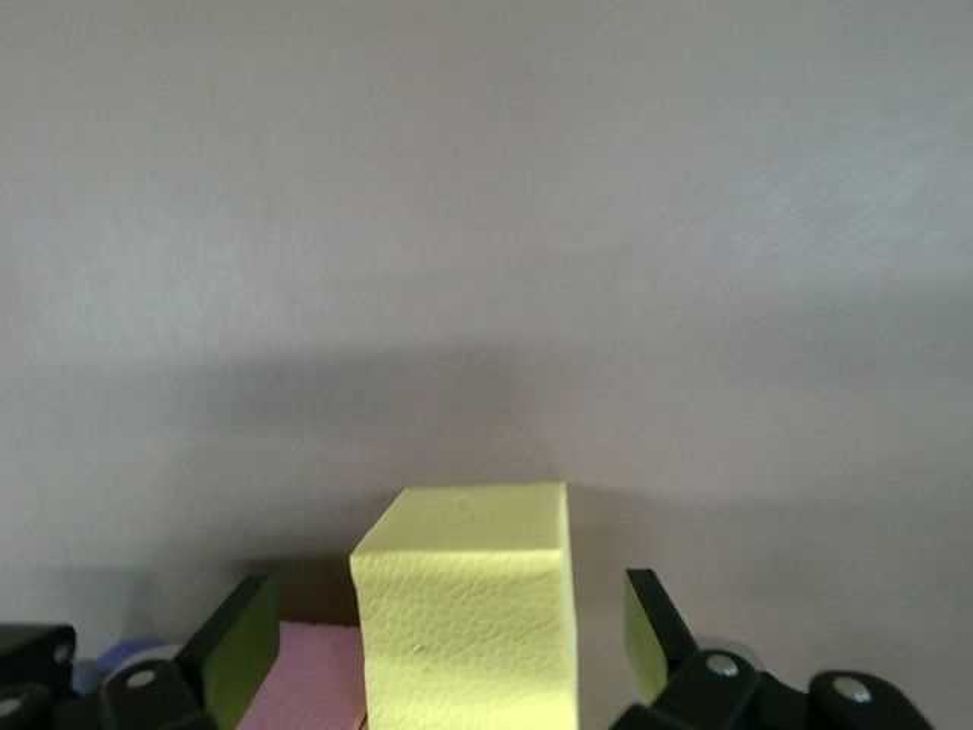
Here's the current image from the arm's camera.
Query: Let me know the depth of the yellow block. Say it as you would aloud.
Result: Fifteen centimetres.
